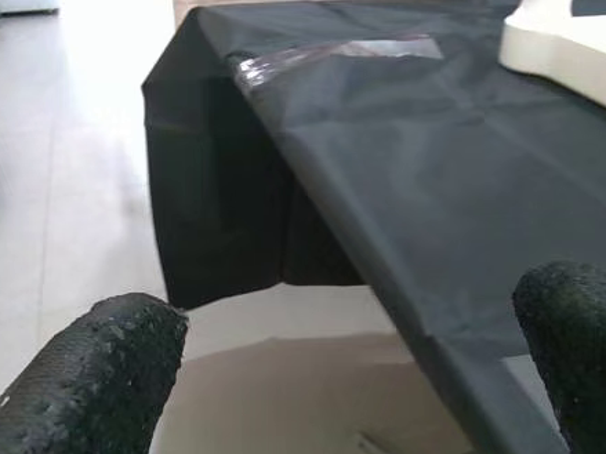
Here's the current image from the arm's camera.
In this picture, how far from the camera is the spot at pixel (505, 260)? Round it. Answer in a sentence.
Relative to the camera, the spot at pixel (505, 260) sits at a depth of 25 cm.
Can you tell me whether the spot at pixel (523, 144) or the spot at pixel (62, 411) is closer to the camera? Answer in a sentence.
Of the spot at pixel (523, 144) and the spot at pixel (62, 411), nearest the camera position is the spot at pixel (62, 411).
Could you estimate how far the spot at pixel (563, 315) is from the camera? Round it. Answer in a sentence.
The scene depth at the spot at pixel (563, 315) is 9 cm.
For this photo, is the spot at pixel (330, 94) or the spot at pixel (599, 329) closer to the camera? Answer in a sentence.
Out of the spot at pixel (330, 94) and the spot at pixel (599, 329), closest to the camera is the spot at pixel (599, 329).
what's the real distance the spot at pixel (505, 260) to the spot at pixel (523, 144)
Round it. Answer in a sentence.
In the real scene, the spot at pixel (505, 260) and the spot at pixel (523, 144) are separated by 13 cm, point to point.
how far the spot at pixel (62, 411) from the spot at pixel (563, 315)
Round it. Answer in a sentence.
A string stretched from the spot at pixel (62, 411) to the spot at pixel (563, 315) would measure 7 cm.
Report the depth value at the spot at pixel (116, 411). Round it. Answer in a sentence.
The camera's distance to the spot at pixel (116, 411) comes out to 8 cm.
